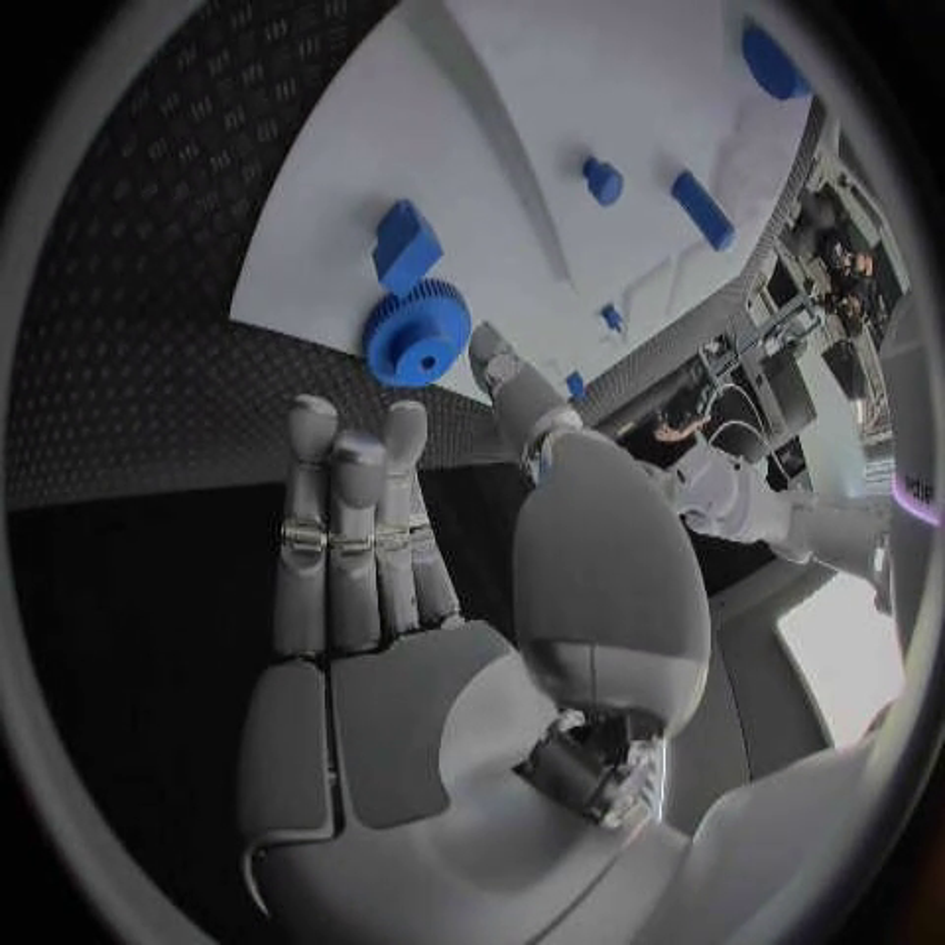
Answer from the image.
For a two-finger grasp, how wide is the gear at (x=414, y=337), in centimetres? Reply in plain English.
In reality, the gear at (x=414, y=337) is 5.8 centimetres wide.
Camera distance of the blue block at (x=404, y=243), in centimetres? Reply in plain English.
Relative to the camera, the blue block at (x=404, y=243) sits at a depth of 7.3 centimetres.
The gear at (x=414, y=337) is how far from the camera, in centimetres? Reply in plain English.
The gear at (x=414, y=337) sits 12.2 centimetres from the camera.
